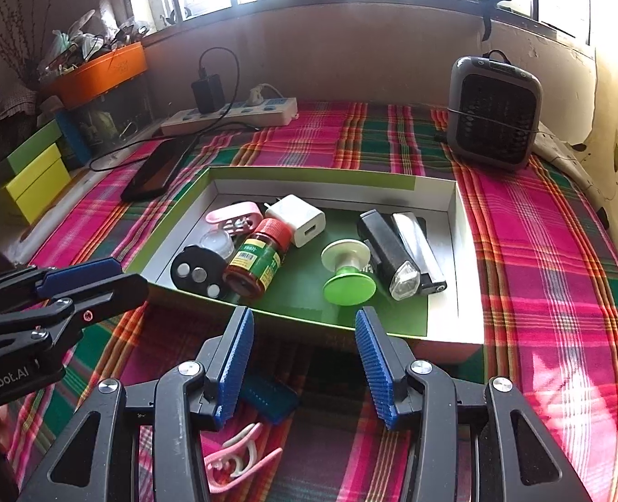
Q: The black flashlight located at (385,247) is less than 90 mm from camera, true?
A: no
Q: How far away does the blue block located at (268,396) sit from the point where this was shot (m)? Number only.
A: 0.138
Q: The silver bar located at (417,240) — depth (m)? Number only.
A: 0.203
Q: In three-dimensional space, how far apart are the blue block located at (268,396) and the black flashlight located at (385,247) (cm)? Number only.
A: 11.8
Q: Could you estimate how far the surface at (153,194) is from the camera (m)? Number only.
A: 0.308
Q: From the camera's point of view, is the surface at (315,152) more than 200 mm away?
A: yes
